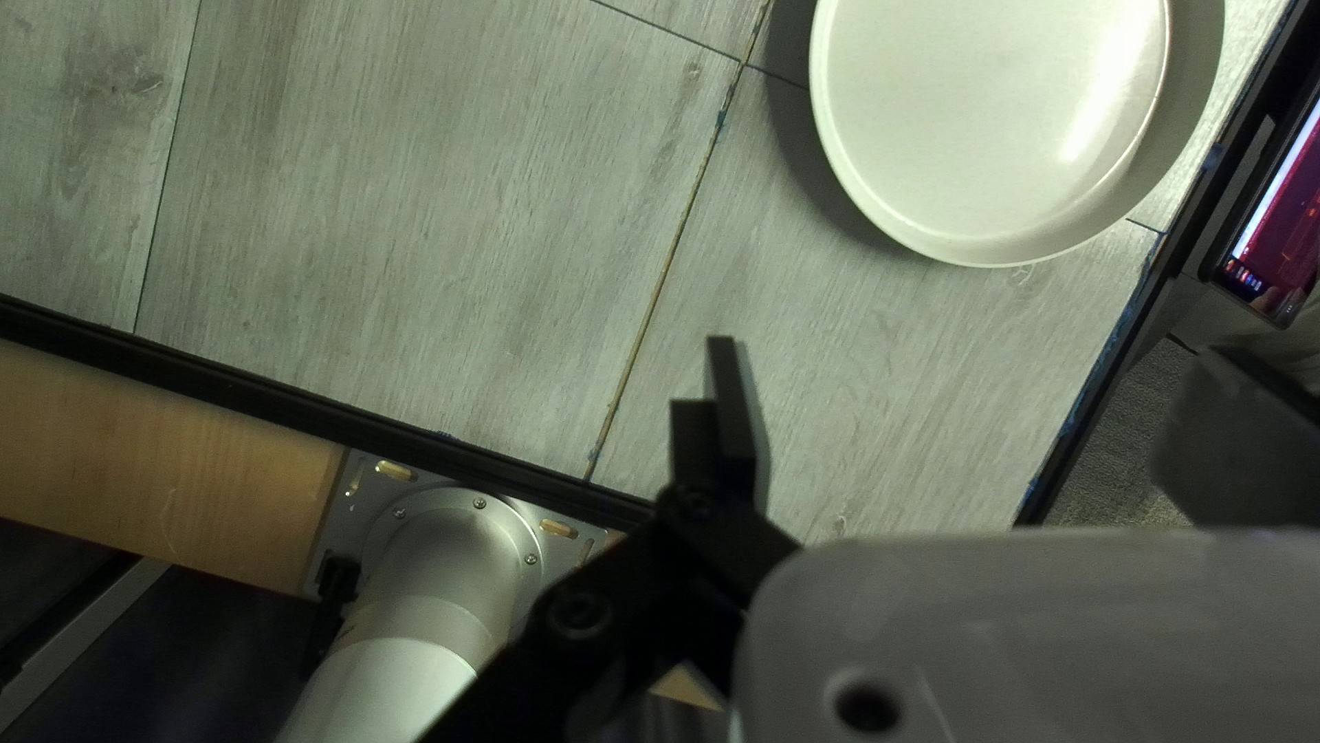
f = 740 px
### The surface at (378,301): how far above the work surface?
0.0cm

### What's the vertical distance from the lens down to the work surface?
48.3cm

